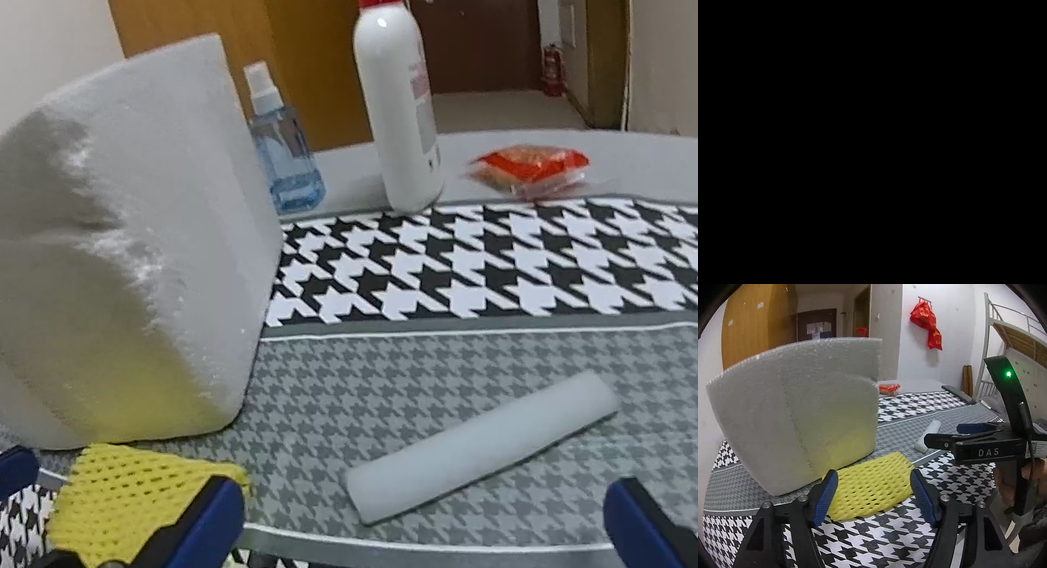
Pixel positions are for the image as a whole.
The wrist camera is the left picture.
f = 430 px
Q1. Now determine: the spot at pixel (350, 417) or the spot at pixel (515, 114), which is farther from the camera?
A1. spot at pixel (515, 114)

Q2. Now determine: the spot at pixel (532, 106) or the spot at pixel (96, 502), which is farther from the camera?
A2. spot at pixel (532, 106)

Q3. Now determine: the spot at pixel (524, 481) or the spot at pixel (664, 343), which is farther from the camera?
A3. spot at pixel (664, 343)

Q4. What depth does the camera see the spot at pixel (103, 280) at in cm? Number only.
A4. 13.7

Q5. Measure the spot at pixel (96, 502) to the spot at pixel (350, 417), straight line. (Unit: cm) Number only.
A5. 13.4

